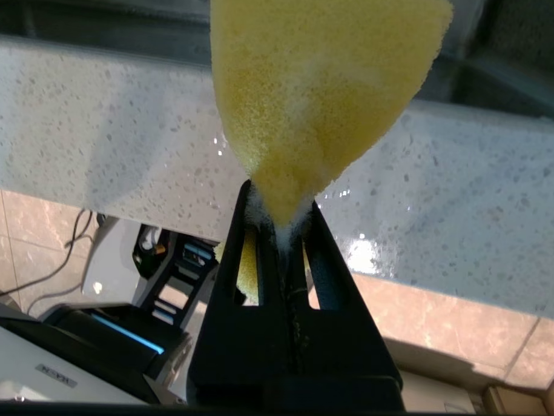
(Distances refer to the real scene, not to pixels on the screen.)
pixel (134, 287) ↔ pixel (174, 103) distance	958 millimetres
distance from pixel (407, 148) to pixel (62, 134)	205 millimetres
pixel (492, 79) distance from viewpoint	294 millimetres
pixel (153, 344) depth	520 millimetres
